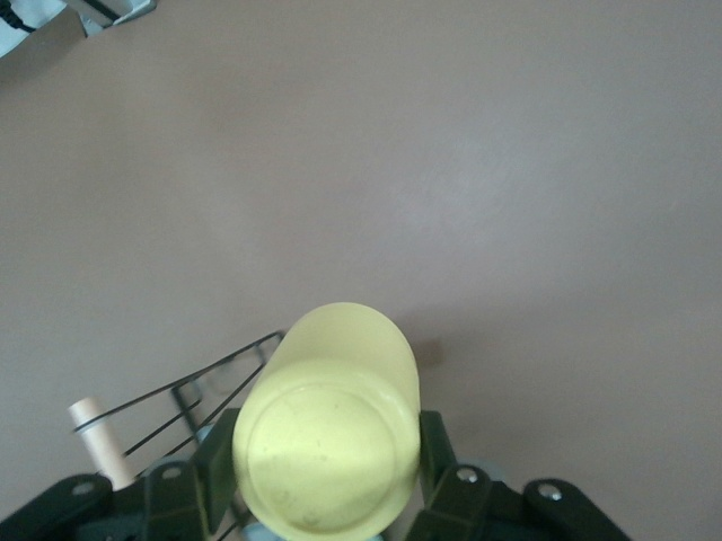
Tell me: the surface at (583, 292) or the surface at (40, 183), which is nearer the camera? Use a full sentence.
=> Depth-wise, of the surface at (583, 292) and the surface at (40, 183), the nearer is the surface at (583, 292).
Measure the surface at (263, 280) to the surface at (666, 236), straight line. Use a full sentence.
=> Measured in 3D, the distance from the surface at (263, 280) to the surface at (666, 236) is 35.3 centimeters.
If you measured straight from the surface at (153, 319) to the surface at (40, 183) with a ruler, what would you get? Use a full sentence.
=> Measured in 3D, the distance from the surface at (153, 319) to the surface at (40, 183) is 19.9 centimeters.
Find the depth of the surface at (666, 236). Use a full sentence.
=> The surface at (666, 236) lies at roughly 35.4 centimeters from the camera.
Would you say the surface at (593, 68) or the surface at (153, 319) is farther from the camera? Use a full sentence.
=> When the surface at (593, 68) and the surface at (153, 319) are compared by camera distance, the farther is the surface at (153, 319).
What's the distance from my viewpoint to the surface at (492, 358)? Use a full sentence.
=> From the look of it, the surface at (492, 358) is 38.3 centimeters from the camera.
Checking: how far is the surface at (593, 68) from the surface at (583, 292)? Use a full sentence.
=> The real-world distance between the surface at (593, 68) and the surface at (583, 292) is approximately 18.8 centimeters.
How far from the camera would you say the surface at (263, 280) is? Use a full sentence.
=> The camera sees the surface at (263, 280) at a depth of 42.2 centimeters.
